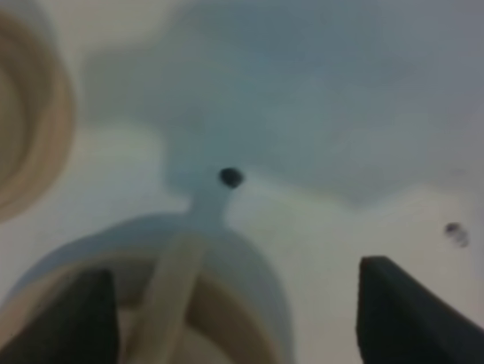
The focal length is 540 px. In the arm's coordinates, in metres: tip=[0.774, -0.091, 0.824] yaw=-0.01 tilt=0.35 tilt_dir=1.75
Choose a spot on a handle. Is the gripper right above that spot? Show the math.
Handle: pixel (171, 288)
Where the gripper would land: (226, 231)
Offset right in the image ≈ -0.017 m
Offset up in the image ≈ -0.015 m
Image right, in the arm's axes = (cos(yaw), sin(yaw)) = (cos(-0.01), sin(-0.01)) = (1.000, -0.010)
Image up, in the arm's axes = (-sin(yaw), cos(yaw)) = (0.010, 1.000)
Move = offset right × image right + offset up × image up = -0.017 × (1.000, -0.010) + (-0.015) × (0.010, 1.000) = (-0.017, -0.015) m
Target = tip + move = (0.774, -0.091) + (-0.017, -0.015) = (0.757, -0.106) m
Length of the move = √((-0.017)² + (-0.015)²) = 0.023 m
Lined up (within 0.02 m)? 0.023 ≥ 0.02, so no
